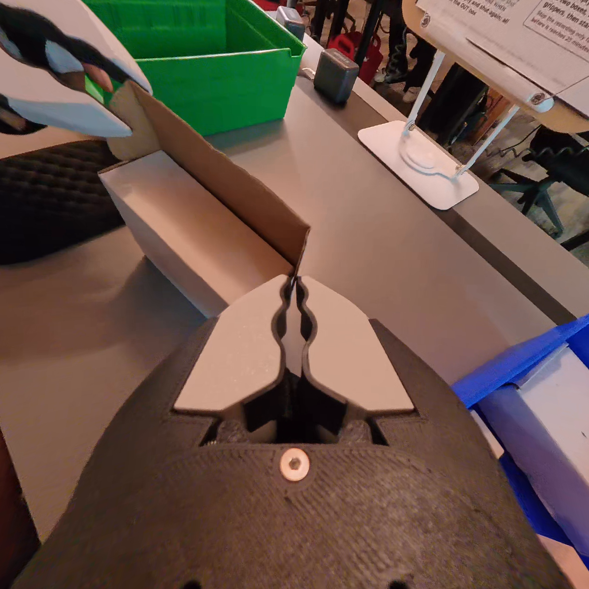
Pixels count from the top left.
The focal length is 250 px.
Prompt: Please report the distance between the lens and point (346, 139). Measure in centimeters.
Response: Roughly 46.3 cm.

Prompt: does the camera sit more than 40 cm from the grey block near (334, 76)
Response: Yes

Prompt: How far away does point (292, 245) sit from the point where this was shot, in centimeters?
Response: Its depth is about 15.7 cm.

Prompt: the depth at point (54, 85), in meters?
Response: 0.140 m, roughly.

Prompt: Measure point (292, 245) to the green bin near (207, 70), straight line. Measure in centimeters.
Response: I get 30.0 cm.

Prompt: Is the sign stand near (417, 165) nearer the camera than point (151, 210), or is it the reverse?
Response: Point (151, 210), it seems.

